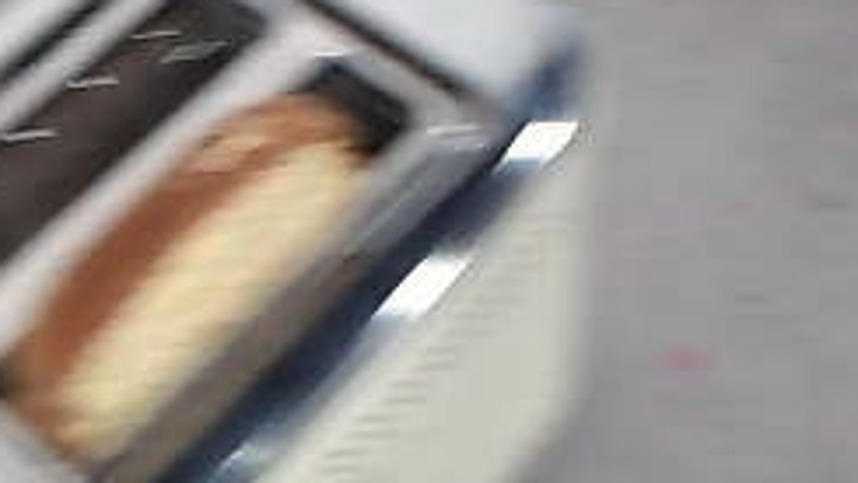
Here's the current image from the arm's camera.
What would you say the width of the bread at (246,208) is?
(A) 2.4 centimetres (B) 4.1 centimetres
B
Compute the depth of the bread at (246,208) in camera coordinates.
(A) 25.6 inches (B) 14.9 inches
B
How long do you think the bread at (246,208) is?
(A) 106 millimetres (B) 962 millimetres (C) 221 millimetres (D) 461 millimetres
A
